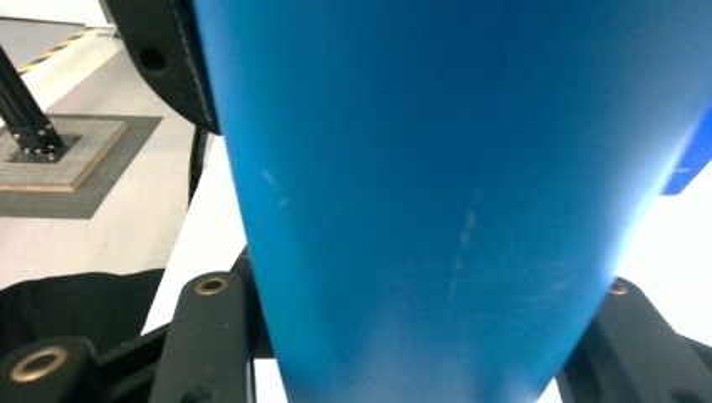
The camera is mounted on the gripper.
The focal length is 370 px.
Estimate the distance from the camera to pixel <93, 24>.
a: 5.381 meters b: 8.050 meters c: 3.597 meters d: 2.404 meters
Answer: d
Estimate the distance from the camera to pixel <78, 177>.
a: 0.589 meters b: 0.865 meters c: 1.269 meters
Answer: c
Estimate the distance from the camera to pixel <308, 192>.
a: 0.023 meters b: 0.045 meters c: 0.012 meters
Answer: b
Estimate the distance from the camera to pixel <177, 329>.
a: 0.110 meters b: 0.065 meters c: 0.039 meters
Answer: b
Estimate the distance from the camera to pixel <32, 41>.
a: 1.125 meters b: 2.075 meters c: 3.827 meters
Answer: b
Estimate the distance from the camera to pixel <120, 242>.
a: 2.008 meters b: 1.076 meters
Answer: b
Where along the depth axis is pixel <691, 192>, counting from the camera?
a: 0.806 meters b: 0.493 meters c: 0.301 meters d: 1.320 meters
Answer: c
Taking depth into account, what's the distance between pixel <177, 329> and pixel <78, 177>?
a: 1.531 meters b: 0.961 meters
Answer: a
